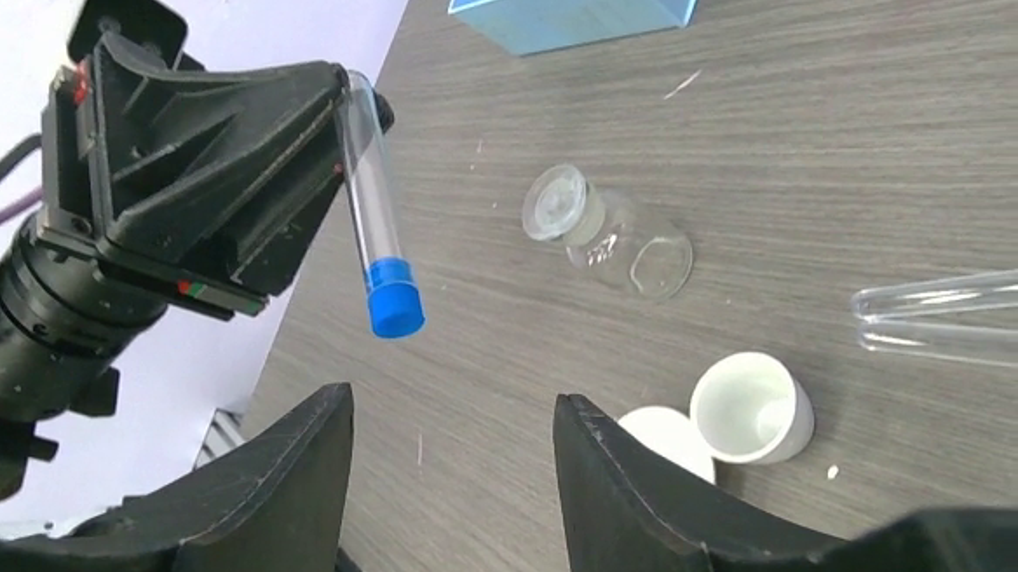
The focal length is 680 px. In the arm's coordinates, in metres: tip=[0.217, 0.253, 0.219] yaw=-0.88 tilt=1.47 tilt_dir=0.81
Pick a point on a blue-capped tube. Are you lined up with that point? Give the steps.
Blue-capped tube: pixel (396, 313)
Where the gripper would land if lowered vertically: (845, 553)
Offset right in the picture ≈ -0.004 m
Offset up in the picture ≈ 0.022 m
Picture right, in the arm's axes = (cos(yaw), sin(yaw)) = (cos(-0.88), sin(-0.88)) = (0.637, -0.771)
Picture up, in the arm's axes = (-sin(yaw), cos(yaw)) = (0.771, 0.637)
Move = offset right × picture right + offset up × picture up = -0.004 × (0.637, -0.771) + 0.022 × (0.771, 0.637) = (0.014, 0.017) m
Target = tip + move = (0.217, 0.253) + (0.014, 0.017) = (0.231, 0.270) m
Distance to move = √(0.014² + 0.017²) = 0.022 m
Lined up (within 0.02 m)? 0.022 ≥ 0.02, so no
